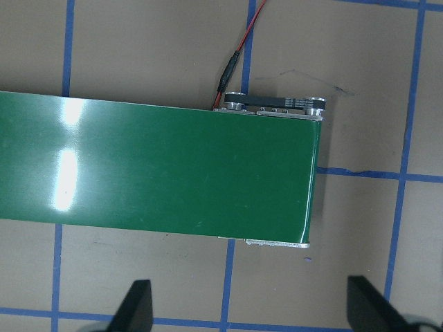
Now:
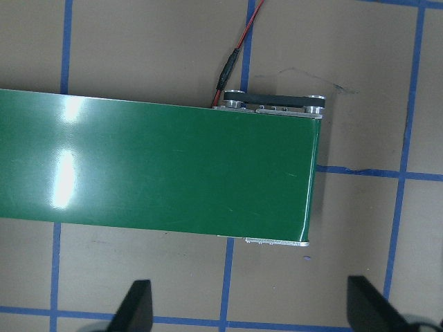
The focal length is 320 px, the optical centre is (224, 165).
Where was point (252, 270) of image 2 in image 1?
[253, 272]
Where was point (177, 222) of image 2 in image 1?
[178, 223]
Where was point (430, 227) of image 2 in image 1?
[431, 229]
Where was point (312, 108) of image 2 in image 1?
[312, 110]
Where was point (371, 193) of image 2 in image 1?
[371, 194]
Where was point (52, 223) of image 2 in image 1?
[53, 225]
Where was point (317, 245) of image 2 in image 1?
[317, 247]
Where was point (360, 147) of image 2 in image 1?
[360, 149]
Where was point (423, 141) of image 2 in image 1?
[424, 143]
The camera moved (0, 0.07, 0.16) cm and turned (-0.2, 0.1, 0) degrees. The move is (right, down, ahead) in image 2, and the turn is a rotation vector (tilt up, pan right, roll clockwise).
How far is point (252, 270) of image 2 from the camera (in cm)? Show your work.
Match in image 1: (253, 272)
Lens distortion: small
Corrected for the turn = (253, 272) rotated by (0.2, -0.1, 0) degrees = (252, 271)
Parallax in y = 271 − 270 = 1 px, too small to triangulate
Depth by eye ≈ 46.4 cm
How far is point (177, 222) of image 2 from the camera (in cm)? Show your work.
Match in image 1: (178, 223)
Lens distortion: small
Corrected for the turn = (178, 223) rotated by (0.2, -0.1, 0) degrees = (177, 222)
Parallax in x = 177 − 177 = 0 px, too small to triangulate
Depth by eye ≈ 39.1 cm
